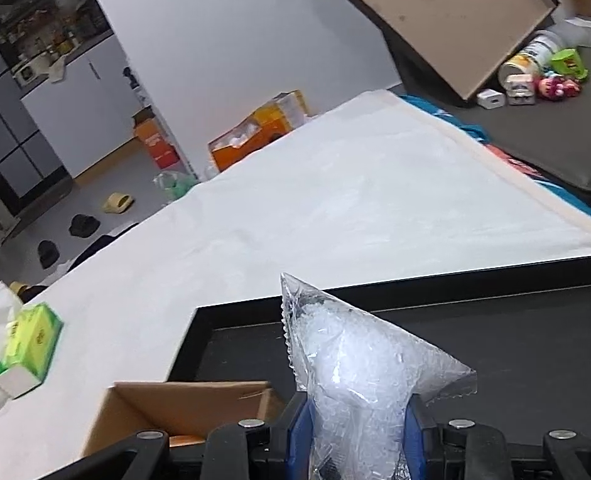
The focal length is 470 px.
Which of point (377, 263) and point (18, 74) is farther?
point (18, 74)

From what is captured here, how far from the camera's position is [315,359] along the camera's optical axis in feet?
0.450

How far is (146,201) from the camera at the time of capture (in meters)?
2.061

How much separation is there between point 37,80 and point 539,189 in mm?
2773

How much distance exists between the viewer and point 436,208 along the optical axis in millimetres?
507

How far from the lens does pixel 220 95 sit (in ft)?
5.291

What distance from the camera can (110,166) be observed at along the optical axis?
270.2 centimetres

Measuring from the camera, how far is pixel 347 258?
513mm

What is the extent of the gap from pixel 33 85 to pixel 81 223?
100.6 cm

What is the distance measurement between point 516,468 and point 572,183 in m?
0.499

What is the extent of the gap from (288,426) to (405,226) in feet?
1.397

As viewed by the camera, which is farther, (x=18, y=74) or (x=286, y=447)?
(x=18, y=74)

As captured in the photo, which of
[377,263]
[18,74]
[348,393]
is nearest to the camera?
[348,393]

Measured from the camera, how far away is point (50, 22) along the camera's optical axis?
250.7 centimetres

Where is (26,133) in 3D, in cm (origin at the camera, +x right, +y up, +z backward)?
(-190.7, 77.9, -284.7)

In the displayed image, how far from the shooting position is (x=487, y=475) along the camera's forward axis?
6.8 centimetres

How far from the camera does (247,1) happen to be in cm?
147.8

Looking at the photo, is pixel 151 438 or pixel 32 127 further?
pixel 32 127

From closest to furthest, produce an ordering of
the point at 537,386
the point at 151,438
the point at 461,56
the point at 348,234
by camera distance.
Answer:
the point at 151,438 → the point at 537,386 → the point at 348,234 → the point at 461,56

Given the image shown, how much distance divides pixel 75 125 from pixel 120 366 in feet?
8.002

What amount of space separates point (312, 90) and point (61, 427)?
1469mm

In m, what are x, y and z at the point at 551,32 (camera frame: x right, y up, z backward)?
(0.455, 0.401, -0.715)

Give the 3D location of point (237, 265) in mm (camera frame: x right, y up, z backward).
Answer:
(-74, -32, -595)
